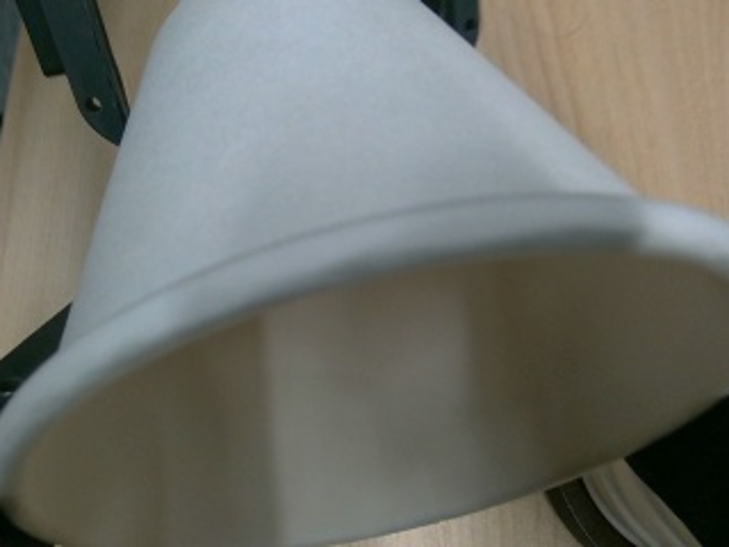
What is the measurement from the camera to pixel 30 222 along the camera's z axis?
0.185 m

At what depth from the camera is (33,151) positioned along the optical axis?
194 mm

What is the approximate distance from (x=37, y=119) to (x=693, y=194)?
29.3 cm

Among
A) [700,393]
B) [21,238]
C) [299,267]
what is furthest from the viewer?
[21,238]

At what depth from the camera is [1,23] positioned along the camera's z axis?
847 millimetres

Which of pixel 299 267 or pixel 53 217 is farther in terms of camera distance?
pixel 53 217

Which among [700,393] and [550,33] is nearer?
[700,393]

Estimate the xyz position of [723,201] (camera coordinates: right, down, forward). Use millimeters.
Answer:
(162, -33, 241)

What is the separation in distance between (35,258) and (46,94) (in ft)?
0.249

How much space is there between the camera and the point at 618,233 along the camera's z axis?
3.7cm

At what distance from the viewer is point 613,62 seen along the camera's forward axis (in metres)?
0.256

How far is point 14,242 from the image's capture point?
0.182 meters

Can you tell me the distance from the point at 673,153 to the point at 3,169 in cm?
29.7

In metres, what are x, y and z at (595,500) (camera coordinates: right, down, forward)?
(0.078, 0.077, 0.175)

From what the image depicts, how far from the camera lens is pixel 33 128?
0.196 meters

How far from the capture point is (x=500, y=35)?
25.0cm

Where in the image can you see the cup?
(370, 283)

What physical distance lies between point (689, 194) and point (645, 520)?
151 millimetres
